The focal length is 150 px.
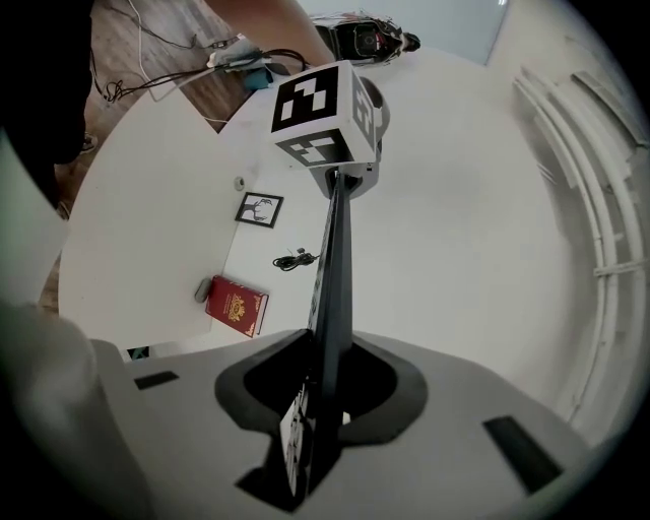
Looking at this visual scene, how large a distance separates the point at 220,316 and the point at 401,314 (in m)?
0.777

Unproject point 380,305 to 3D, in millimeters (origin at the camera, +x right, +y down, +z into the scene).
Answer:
(208, 184, 541)

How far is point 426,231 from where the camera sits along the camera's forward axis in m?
0.552

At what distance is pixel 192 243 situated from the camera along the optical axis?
0.529 meters

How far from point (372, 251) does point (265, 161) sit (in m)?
0.741

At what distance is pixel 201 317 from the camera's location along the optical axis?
2.004 ft

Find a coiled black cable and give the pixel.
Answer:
(295,261)

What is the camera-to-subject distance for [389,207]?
0.590 metres

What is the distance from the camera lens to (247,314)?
0.590 metres

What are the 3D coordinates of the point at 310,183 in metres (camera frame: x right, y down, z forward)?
(-0.067, -0.343, 0.680)

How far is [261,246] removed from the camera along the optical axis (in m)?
0.672

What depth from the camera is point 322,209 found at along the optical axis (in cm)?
65.0

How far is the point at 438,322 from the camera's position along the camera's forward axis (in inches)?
19.25

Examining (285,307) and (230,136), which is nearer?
(285,307)

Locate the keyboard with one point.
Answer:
(329, 294)

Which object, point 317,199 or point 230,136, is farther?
point 230,136

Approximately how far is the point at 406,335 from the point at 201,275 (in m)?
0.903

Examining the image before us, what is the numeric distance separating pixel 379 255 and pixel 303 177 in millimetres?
507

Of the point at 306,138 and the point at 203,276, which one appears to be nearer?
the point at 306,138
